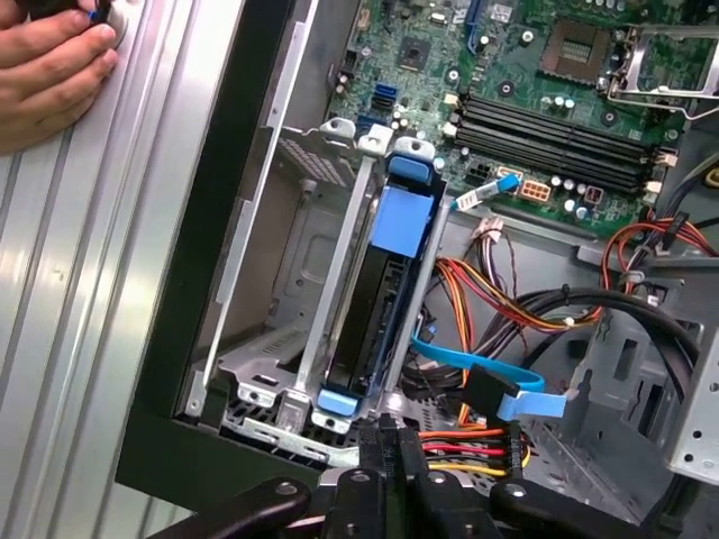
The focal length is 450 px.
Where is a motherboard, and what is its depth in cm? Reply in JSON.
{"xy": [498, 81], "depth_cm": 32.2}
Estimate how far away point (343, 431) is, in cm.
19.5
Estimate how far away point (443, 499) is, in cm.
10.0
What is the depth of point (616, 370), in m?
0.279
